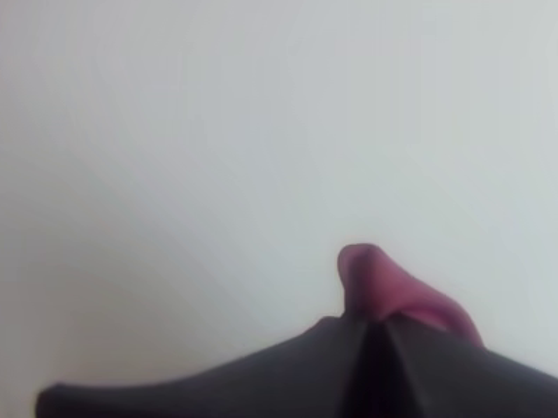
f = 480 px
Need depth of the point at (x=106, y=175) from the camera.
27.0 in
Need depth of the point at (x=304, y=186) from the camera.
21.9 in
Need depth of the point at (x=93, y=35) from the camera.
26.6 in
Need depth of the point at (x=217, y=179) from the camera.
23.8 in
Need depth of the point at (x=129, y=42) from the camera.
25.3 in
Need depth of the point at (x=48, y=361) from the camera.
32.7 in
